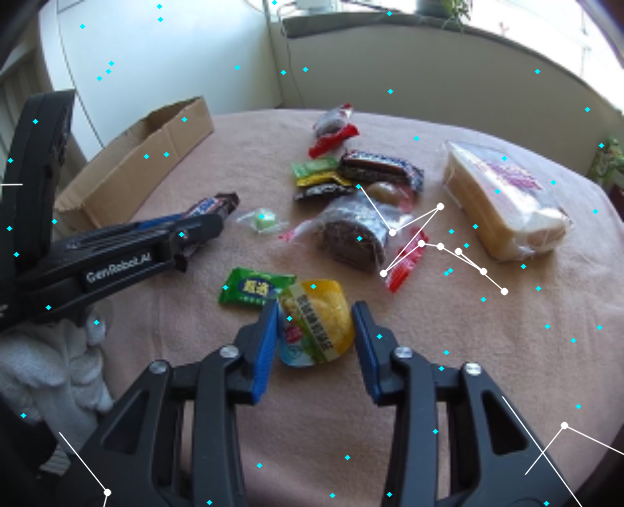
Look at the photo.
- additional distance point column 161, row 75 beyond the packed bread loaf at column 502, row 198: 19.7 centimeters
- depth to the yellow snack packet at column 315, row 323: 10.6 centimeters
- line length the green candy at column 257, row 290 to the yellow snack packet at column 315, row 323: 4.7 centimeters
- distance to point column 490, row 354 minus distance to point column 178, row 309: -4.5 centimeters
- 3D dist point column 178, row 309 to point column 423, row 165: 24.2 centimeters
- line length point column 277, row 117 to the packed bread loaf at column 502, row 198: 30.7 centimeters
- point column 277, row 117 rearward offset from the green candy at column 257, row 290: 17.8 centimeters
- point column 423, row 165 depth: 20.8 centimeters
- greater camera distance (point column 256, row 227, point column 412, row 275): point column 256, row 227
